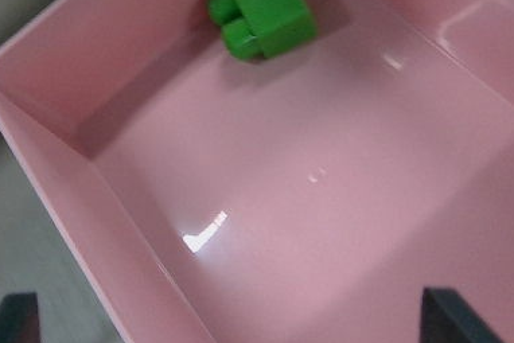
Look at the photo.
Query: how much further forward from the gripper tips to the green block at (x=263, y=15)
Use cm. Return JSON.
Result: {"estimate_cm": 25.8}
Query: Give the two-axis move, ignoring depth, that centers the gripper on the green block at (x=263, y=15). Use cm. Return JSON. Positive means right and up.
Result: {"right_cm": 4.1, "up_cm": 7.1}
